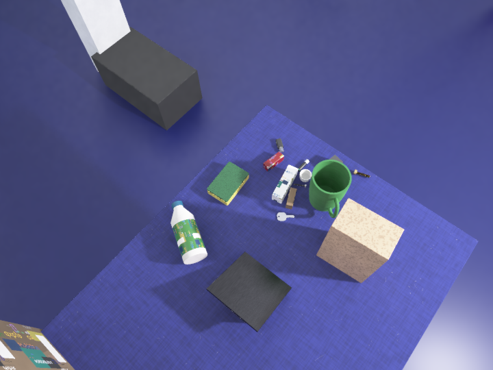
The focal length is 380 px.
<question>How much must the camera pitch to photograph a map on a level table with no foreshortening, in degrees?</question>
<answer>26</answer>
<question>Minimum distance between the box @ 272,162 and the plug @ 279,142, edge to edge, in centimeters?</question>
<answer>1</answer>
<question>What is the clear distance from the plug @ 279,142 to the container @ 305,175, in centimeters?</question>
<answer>9</answer>
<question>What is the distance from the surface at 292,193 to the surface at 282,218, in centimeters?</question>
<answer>7</answer>
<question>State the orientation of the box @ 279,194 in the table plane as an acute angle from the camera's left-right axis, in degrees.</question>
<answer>62</answer>
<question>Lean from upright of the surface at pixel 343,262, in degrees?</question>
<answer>0</answer>
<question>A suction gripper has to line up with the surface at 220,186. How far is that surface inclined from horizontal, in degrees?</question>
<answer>0</answer>
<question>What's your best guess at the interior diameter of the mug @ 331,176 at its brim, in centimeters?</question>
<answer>9</answer>
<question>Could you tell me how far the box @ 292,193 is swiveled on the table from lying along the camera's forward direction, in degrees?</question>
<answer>18</answer>
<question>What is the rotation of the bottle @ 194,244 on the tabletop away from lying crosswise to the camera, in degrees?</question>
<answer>68</answer>
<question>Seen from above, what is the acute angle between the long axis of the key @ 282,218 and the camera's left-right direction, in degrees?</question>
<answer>1</answer>
